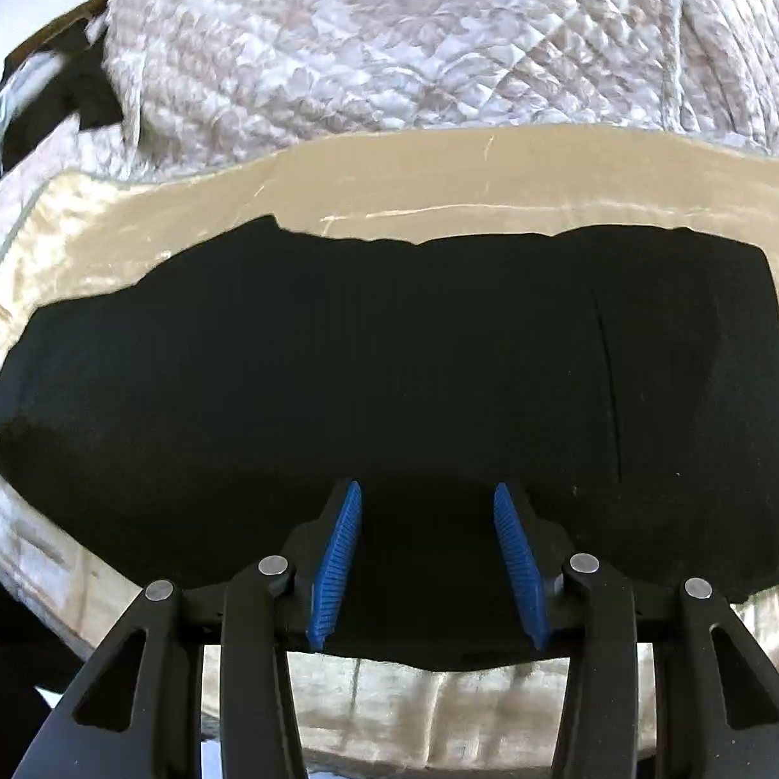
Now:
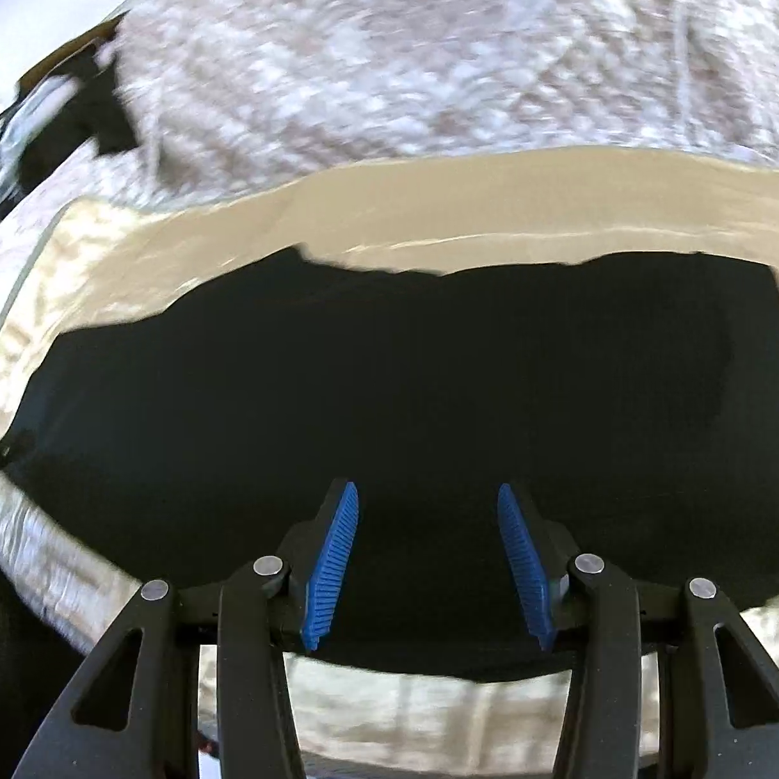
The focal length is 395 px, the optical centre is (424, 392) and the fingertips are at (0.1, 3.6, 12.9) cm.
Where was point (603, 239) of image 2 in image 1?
[584, 212]
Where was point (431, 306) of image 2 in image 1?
[409, 279]
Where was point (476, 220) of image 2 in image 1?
[455, 191]
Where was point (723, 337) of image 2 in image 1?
[707, 315]
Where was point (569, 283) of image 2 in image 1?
[547, 255]
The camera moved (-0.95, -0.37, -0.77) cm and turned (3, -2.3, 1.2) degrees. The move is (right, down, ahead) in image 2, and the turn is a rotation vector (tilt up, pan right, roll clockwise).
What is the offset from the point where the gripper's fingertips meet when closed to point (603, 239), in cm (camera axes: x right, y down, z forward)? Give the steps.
Same point in image 1: (584, 212)
Lens distortion: too large to triangulate
Estimated depth: about 23.3 cm
Right of the camera: about 12.1 cm
Down from the camera: about -10.4 cm
Offset = (right, down, depth) - fingertips = (12.1, -10.4, 23.3) - (0.1, 3.6, 12.9) = (12.0, -14.0, 10.4) cm
Is that point where the fingertips would close? no
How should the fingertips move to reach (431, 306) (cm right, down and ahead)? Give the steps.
Same point in image 1: (409, 279)
Lens distortion: small
Without the rotation = (409, 279) rotated by (-3, 2.3, -1.2) degrees = (423, 301)
Parallax in x = 423 - 431 = -8 px, too small to triangulate
Estimated depth: about 20.5 cm
Right of the camera = (x - centre x) * depth / focal length = (431 - 424) * 20.5 / 395 = 0.4 cm
Down from the camera = (y - centre y) * depth / focal length = (306 - 392) * 20.5 / 395 = -4.5 cm
Offset = (right, down, depth) - fingertips = (0.4, -4.5, 20.5) - (0.1, 3.6, 12.9) = (0.3, -8.1, 7.6) cm
Is that point where the fingertips would close? no
